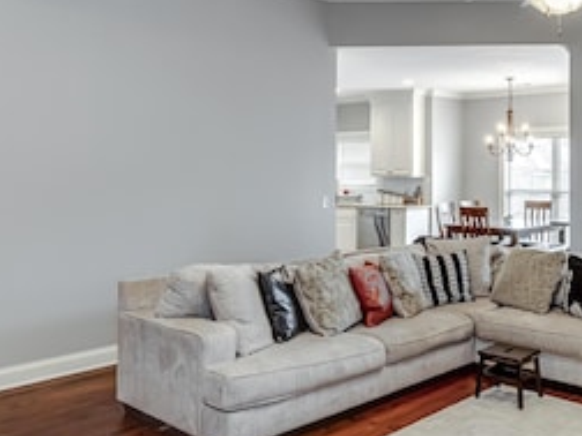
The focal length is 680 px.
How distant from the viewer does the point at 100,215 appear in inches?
201

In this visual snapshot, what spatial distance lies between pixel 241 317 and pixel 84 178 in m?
1.91

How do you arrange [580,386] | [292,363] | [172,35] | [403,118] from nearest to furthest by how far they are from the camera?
[292,363] → [580,386] → [172,35] → [403,118]

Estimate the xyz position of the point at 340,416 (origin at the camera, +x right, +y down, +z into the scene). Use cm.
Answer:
(30, 114, 396)

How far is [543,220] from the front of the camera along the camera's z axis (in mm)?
10778

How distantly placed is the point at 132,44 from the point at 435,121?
7128 mm

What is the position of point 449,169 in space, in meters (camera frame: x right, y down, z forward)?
(2.77, -0.85, 11.70)

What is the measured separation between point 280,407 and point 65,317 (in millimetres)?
2099

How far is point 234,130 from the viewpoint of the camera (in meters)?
5.94

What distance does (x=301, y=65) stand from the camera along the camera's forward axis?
646 cm

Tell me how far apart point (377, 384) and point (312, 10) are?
154 inches

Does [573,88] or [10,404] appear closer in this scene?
[10,404]

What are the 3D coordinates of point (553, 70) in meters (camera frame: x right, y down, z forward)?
(3.59, -2.02, 9.07)

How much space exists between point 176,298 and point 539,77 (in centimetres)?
769

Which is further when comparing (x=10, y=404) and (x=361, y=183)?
(x=361, y=183)

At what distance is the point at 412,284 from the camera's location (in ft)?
15.3

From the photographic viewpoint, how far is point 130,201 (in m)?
5.27

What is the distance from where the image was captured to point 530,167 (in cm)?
1135

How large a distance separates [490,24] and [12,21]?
4.28 metres

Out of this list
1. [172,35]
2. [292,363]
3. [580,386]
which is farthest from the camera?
[172,35]

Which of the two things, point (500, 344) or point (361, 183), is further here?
point (361, 183)

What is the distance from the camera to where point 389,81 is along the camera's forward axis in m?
10.2

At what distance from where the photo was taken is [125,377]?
4042 mm
